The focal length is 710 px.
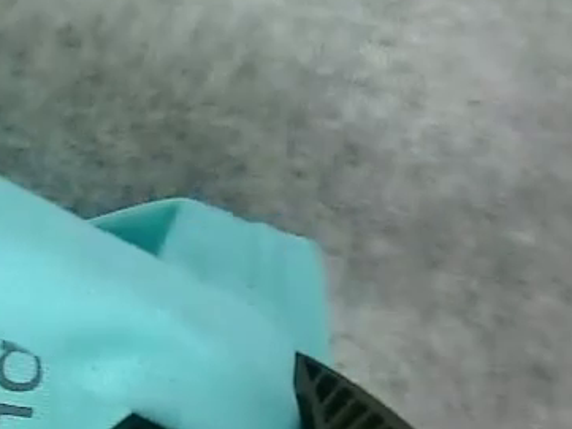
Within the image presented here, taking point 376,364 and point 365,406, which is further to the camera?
point 376,364

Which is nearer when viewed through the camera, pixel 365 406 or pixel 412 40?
pixel 365 406

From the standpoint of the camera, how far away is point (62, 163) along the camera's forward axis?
198 mm

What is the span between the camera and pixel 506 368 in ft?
0.688

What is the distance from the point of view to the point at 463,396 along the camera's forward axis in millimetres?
208

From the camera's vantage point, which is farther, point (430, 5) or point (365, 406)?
point (430, 5)

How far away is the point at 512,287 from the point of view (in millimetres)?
211

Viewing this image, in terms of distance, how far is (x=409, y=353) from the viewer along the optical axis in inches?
8.14

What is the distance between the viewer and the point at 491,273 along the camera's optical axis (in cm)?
21.0

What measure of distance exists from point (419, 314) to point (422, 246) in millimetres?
20

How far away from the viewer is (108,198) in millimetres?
199

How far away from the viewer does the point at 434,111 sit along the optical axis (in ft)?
0.690

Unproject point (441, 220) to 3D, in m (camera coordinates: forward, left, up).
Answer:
(0.209, -0.046, -0.002)

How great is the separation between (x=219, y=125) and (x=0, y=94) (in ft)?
0.189

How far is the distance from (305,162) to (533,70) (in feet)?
0.246

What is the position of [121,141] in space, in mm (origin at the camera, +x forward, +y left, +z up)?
(200, 45, 20)

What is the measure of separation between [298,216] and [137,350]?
105mm

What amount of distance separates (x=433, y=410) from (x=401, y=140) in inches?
3.17

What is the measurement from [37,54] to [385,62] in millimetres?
96

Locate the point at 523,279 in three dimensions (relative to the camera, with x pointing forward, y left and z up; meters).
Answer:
(0.211, -0.072, -0.020)

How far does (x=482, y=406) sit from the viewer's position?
0.684 ft
